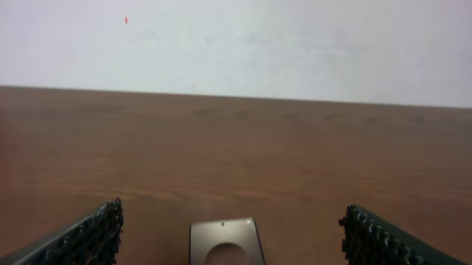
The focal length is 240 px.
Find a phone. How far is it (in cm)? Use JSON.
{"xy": [225, 241], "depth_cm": 26.3}
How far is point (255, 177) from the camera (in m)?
0.362
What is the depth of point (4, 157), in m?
0.352
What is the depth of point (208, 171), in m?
0.363
